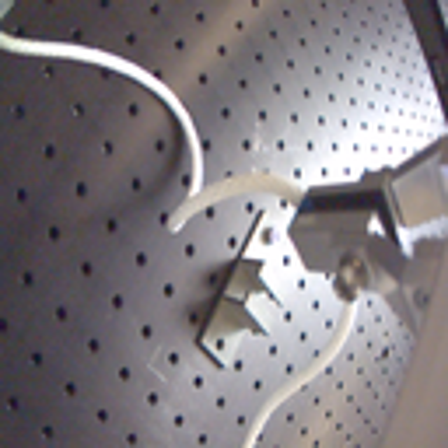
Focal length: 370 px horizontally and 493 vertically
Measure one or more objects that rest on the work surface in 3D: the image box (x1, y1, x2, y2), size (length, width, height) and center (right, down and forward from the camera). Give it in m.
metal bracket: [200, 214, 294, 368], [0.101, 0.052, 0.029], [0.031, 0.037, 0.263] m

